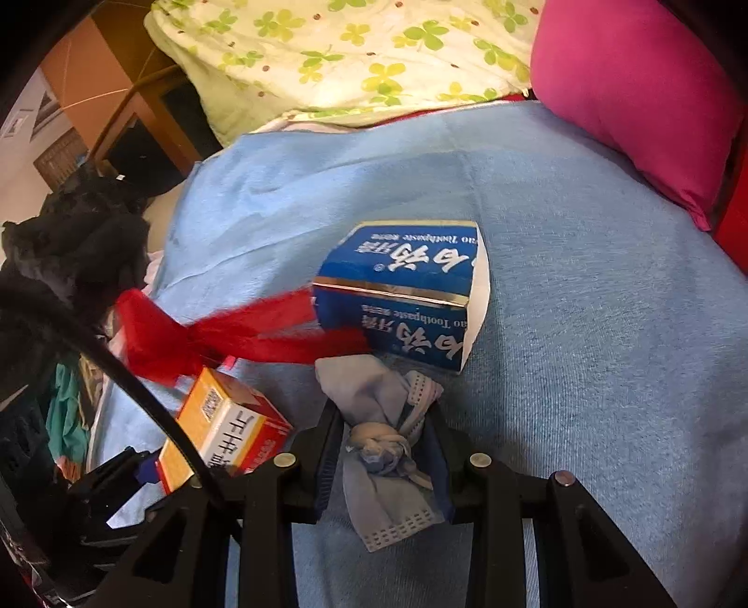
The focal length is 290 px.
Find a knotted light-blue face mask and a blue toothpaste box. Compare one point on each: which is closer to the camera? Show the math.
Knotted light-blue face mask: pixel (391, 501), depth: about 8.6 cm
Blue toothpaste box: pixel (411, 281), depth: about 12.9 cm
Compare the depths: 8.6 < 12.9
Closer to the camera: knotted light-blue face mask
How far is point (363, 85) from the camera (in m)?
0.431
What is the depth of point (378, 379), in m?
0.107
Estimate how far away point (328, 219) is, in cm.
26.4
